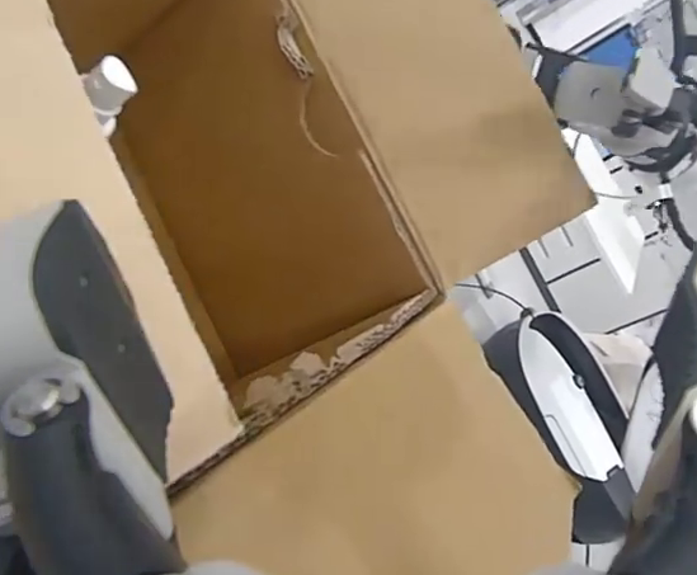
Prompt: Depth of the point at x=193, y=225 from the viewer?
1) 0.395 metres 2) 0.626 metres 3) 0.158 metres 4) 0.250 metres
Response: 1

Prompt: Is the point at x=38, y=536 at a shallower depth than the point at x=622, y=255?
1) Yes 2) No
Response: 1

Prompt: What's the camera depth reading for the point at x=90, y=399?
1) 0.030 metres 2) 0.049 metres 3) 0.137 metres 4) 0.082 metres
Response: 4

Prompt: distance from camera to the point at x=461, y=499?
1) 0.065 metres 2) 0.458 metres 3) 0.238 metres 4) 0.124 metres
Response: 3

